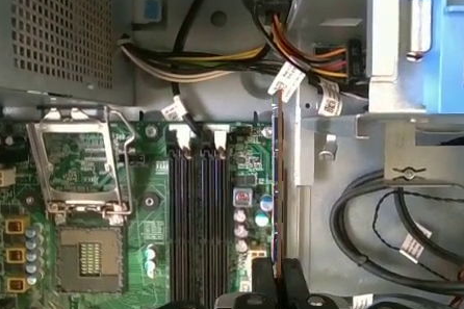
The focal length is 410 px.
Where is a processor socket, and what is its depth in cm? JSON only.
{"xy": [82, 254], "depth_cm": 25.6}
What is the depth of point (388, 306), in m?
0.11
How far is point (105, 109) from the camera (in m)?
0.23
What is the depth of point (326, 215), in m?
0.27
